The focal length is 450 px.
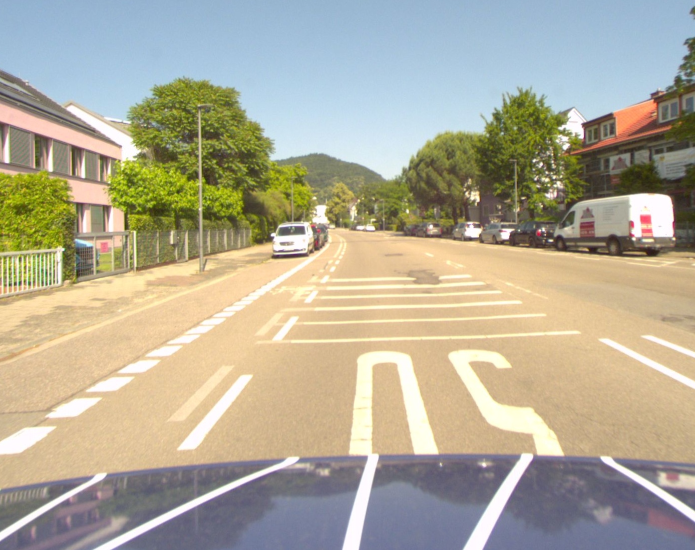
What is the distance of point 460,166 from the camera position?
141 ft

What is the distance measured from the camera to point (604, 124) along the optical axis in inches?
1316

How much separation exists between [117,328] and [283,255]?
14.3 metres

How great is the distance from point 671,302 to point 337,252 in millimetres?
18822

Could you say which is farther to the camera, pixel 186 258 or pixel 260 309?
pixel 186 258

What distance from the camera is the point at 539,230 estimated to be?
2393 centimetres

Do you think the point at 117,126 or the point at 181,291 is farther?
the point at 117,126

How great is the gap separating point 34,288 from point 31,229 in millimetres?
1711

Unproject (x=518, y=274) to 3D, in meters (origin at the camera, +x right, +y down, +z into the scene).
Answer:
(5.06, -0.04, 13.12)

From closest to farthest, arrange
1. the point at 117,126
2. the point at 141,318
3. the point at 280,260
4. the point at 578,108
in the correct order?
the point at 141,318 → the point at 280,260 → the point at 117,126 → the point at 578,108

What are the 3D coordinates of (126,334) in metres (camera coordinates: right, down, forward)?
(-3.62, 0.94, 7.90)

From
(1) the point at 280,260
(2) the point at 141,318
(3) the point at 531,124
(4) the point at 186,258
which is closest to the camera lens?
(2) the point at 141,318

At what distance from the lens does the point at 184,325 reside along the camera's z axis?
825cm

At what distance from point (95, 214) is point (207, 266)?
10.7 m

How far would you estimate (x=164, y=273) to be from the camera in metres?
16.4

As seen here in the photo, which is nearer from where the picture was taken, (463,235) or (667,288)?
(667,288)

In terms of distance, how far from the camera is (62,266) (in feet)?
40.0

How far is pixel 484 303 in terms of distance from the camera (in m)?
8.83

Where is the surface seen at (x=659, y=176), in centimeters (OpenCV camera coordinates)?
(1733, -545, 2368)

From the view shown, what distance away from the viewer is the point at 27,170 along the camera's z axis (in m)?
19.9

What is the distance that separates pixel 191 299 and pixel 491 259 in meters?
12.0

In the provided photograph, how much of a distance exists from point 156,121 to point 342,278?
830 inches

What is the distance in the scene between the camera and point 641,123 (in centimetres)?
3080
